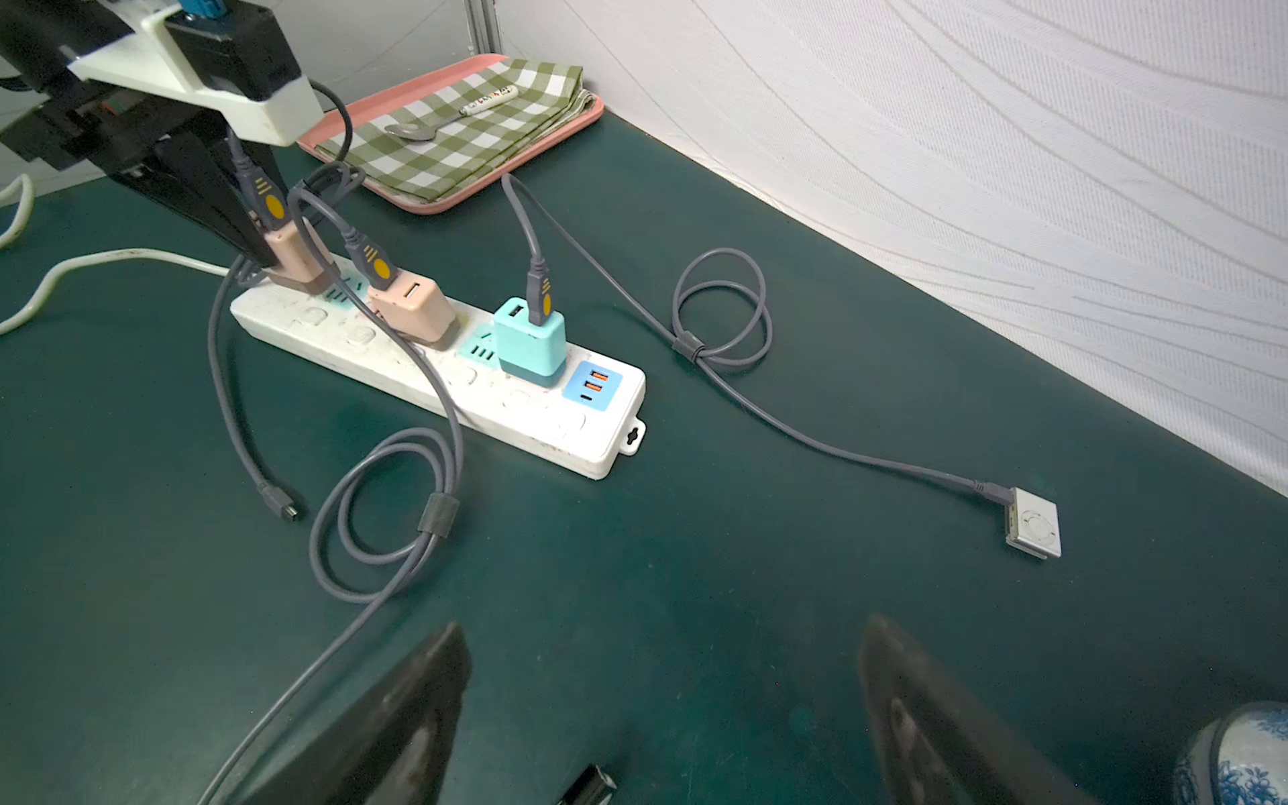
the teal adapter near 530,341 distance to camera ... 29.4 centimetres
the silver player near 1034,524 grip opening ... 3.7 centimetres
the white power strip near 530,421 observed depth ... 30.8 centimetres
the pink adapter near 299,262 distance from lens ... 30.4 centimetres
